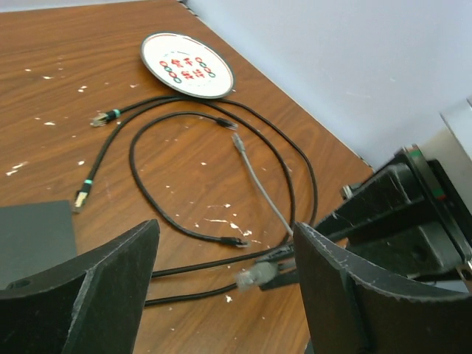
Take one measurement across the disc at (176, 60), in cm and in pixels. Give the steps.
Real size ≈ 19.5 cm
Edge pixels: (142, 43), (231, 88)
Size in the image = √((231 - 142)² + (88 - 43)²) = 100 px
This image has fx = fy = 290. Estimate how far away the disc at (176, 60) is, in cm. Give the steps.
Depth = focal length · real size / size in the image = 290 · 19.5 / 100 = 56.5 cm
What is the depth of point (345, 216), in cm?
17.4
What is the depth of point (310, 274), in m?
0.114
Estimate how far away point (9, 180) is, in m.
0.334
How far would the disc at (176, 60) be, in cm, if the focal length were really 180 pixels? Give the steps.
Depth = focal length · real size / size in the image = 180 · 19.5 / 100 = 35.1 cm
